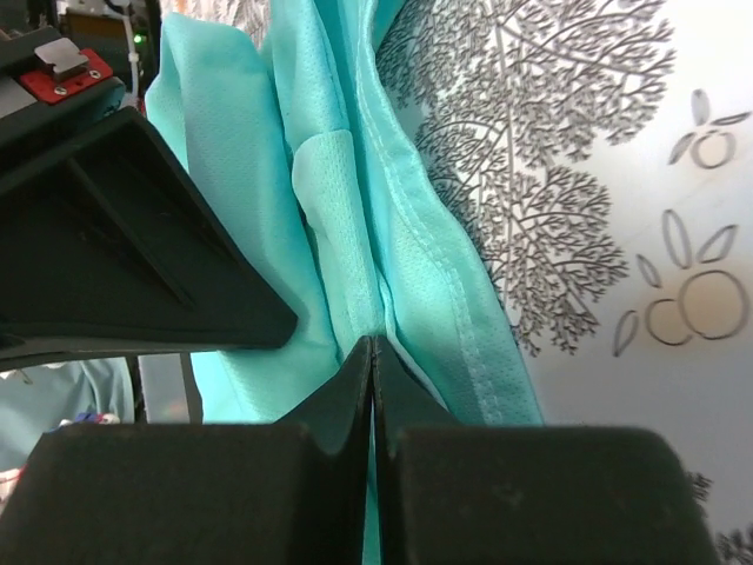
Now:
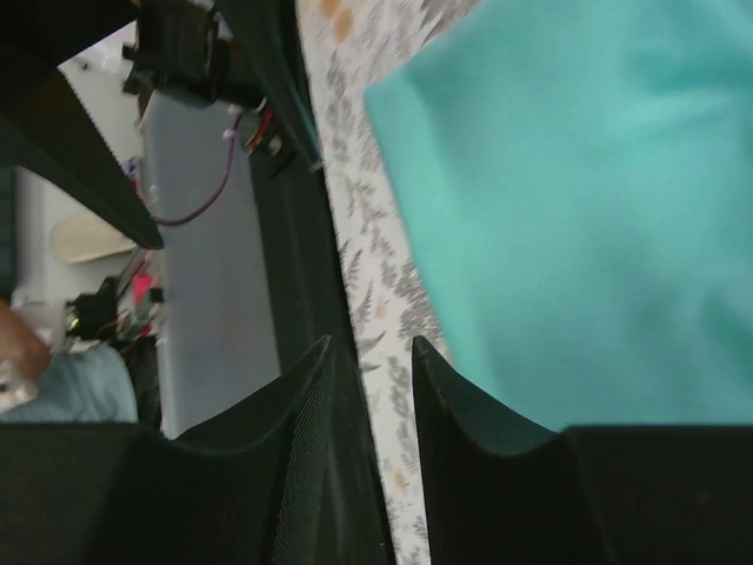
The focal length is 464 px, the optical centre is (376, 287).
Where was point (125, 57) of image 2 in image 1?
out of view
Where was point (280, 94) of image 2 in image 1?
moved
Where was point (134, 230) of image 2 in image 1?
moved
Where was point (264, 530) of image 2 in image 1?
on the gripper
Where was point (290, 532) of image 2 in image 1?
on the gripper
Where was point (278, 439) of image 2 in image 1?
on the gripper
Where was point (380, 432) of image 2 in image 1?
hidden
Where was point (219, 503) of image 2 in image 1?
on the gripper
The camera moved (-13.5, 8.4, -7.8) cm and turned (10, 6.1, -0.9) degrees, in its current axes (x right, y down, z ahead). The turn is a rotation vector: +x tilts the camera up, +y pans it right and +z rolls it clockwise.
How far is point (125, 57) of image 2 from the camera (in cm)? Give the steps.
In image 1: out of view, so can't triangulate
Depth ≈ 38.3 cm
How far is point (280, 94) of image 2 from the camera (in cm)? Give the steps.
In image 1: it moved, so can't triangulate
Depth ≈ 14.2 cm
